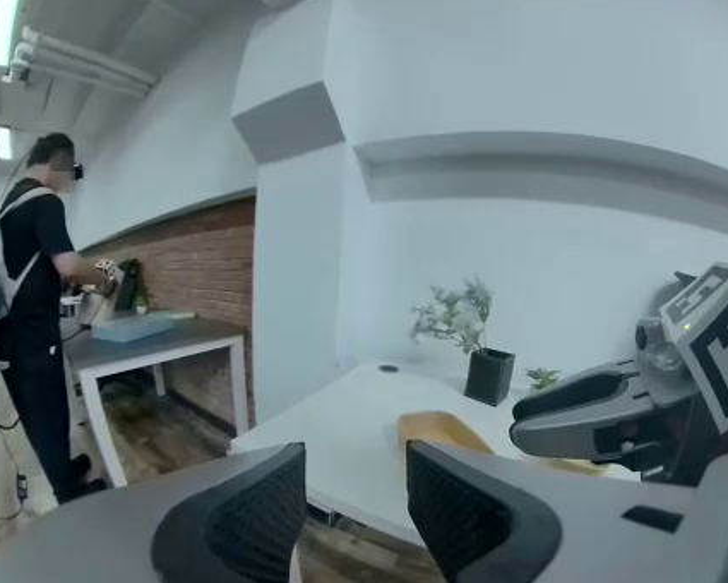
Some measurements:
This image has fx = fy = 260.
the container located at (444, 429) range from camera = 42.8 cm
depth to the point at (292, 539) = 7.4 cm
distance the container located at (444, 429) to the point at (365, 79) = 108.6 cm
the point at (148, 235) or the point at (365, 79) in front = The point at (365, 79)
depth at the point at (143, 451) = 108.3 cm
